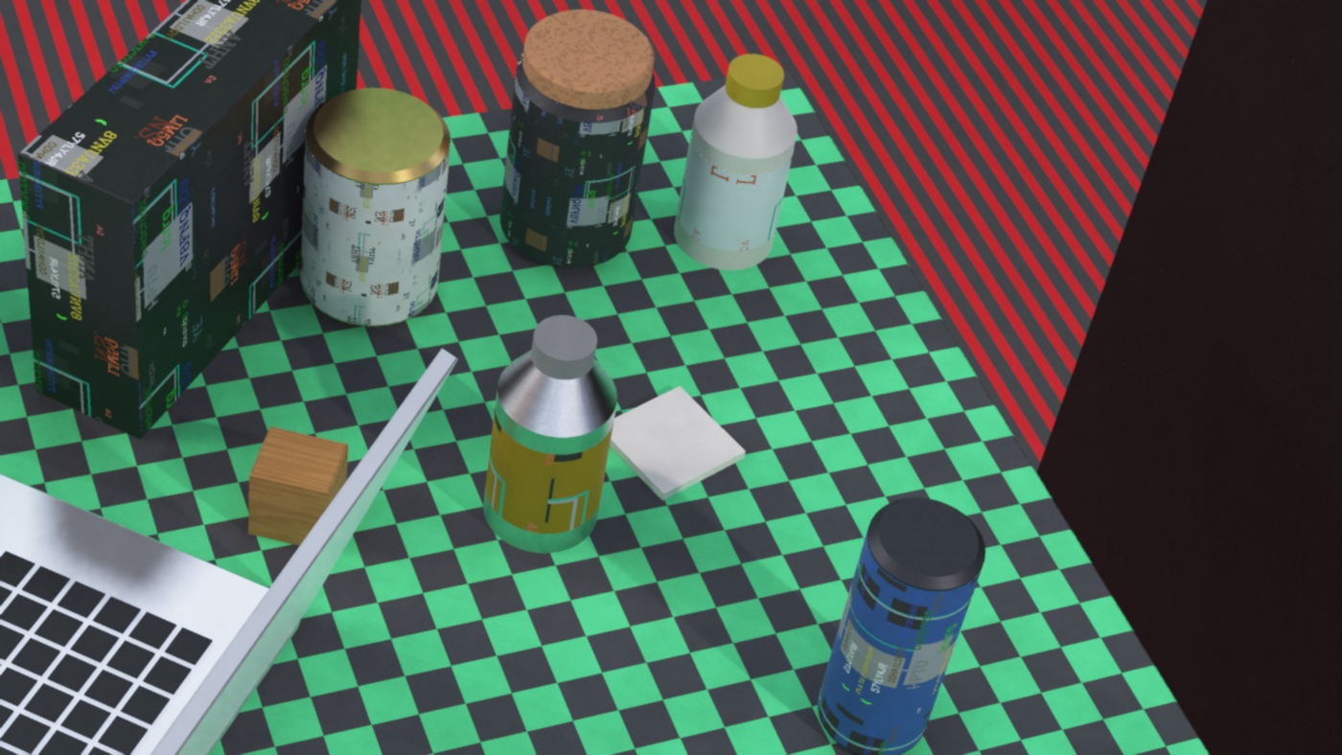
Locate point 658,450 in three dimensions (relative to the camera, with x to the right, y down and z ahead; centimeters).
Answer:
(-0.7, 3.8, 126.6)

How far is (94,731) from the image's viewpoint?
3.584 ft

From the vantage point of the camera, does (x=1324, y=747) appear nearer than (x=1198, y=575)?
Yes

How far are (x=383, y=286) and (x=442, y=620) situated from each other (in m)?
0.199

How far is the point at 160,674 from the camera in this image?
1119mm

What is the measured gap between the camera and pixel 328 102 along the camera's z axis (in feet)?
4.140

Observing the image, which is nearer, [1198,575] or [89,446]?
[89,446]

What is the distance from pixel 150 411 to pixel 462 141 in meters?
0.284

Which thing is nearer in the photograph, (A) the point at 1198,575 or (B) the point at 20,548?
(B) the point at 20,548

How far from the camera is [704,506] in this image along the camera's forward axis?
1.251 m

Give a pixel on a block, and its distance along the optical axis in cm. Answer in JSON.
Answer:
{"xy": [293, 484], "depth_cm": 116.6}

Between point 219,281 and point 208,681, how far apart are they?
405 millimetres

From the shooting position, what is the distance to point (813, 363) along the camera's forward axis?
52.49 inches

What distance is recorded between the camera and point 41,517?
1173mm

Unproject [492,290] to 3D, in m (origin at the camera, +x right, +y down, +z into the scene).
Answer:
(-0.098, -0.047, 1.339)

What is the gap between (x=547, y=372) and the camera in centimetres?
114.5

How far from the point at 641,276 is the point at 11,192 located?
0.349 metres

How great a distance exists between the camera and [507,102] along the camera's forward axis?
2.917 meters
